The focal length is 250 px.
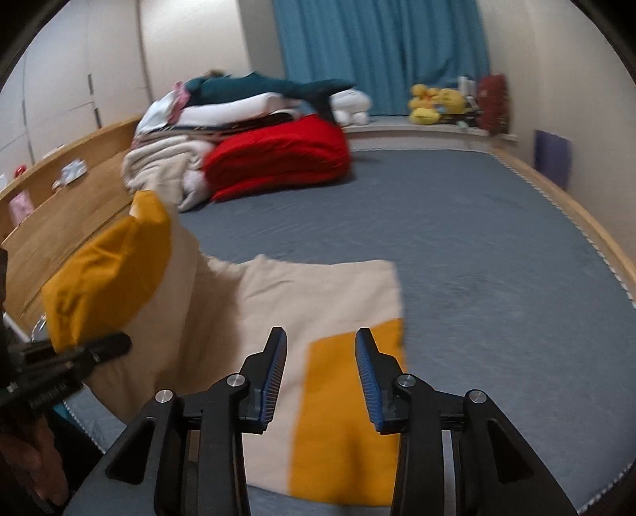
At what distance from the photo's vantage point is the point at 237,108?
31.18 inches

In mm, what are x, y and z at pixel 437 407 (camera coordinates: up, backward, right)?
(-48, -68, 41)

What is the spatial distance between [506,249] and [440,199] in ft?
0.939

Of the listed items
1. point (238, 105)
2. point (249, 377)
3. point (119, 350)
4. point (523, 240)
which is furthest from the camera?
point (238, 105)

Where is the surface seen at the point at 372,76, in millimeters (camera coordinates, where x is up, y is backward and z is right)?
(1473, -1408, 413)

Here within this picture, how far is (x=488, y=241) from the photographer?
0.474 m

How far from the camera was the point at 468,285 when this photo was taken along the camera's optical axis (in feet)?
1.266

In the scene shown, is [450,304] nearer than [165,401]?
No

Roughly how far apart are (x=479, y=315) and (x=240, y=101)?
106.6 centimetres

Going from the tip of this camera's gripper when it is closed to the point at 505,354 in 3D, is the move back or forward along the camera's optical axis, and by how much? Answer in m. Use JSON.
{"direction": "forward", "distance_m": 0.139}

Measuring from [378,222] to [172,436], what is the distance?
23.93 inches

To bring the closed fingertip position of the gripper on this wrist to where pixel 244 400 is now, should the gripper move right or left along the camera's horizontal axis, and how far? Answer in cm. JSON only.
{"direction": "left", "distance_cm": 2.7}

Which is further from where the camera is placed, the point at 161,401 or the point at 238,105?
the point at 238,105

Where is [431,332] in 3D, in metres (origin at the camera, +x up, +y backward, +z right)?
(-0.094, -0.333, 0.170)

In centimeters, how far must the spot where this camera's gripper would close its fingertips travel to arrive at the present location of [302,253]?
43.0

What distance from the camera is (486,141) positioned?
3.234ft

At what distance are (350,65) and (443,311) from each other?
6.303 feet

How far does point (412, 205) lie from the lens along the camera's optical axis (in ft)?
2.134

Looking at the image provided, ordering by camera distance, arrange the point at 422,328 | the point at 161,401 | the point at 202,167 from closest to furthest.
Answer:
the point at 161,401
the point at 422,328
the point at 202,167

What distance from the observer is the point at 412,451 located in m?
0.051

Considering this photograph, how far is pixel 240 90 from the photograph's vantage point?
839mm

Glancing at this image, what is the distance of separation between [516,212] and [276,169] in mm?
831

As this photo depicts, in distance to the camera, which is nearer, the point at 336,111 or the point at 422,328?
the point at 422,328

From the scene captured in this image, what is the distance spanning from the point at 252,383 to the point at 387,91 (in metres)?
2.045

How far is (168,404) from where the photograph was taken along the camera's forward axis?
0.065 meters

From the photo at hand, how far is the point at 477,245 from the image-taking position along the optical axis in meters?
0.471

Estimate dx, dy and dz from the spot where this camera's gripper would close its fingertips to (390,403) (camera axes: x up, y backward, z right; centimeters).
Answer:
(-1.1, 5.4, 2.4)
